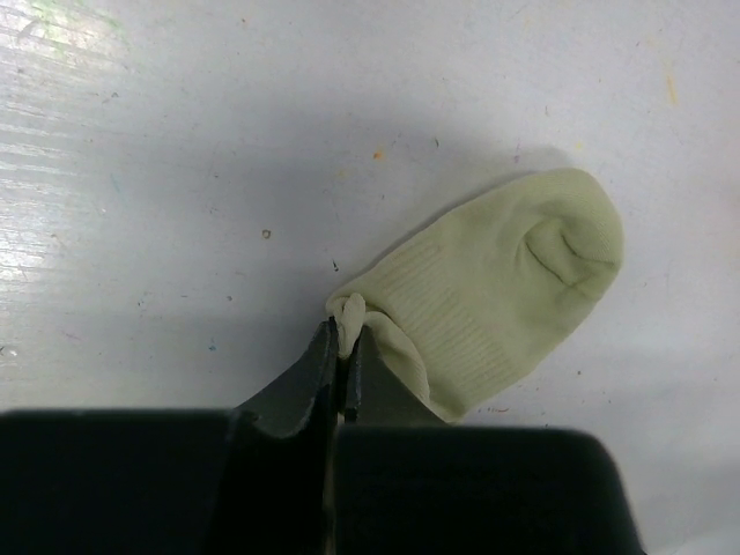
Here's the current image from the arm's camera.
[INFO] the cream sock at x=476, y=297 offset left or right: Right 4.8 cm.
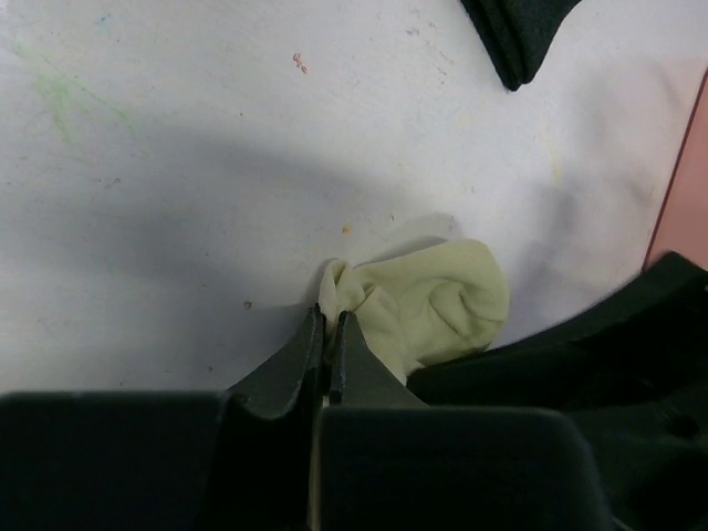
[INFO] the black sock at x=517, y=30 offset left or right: Right 6.7 cm.
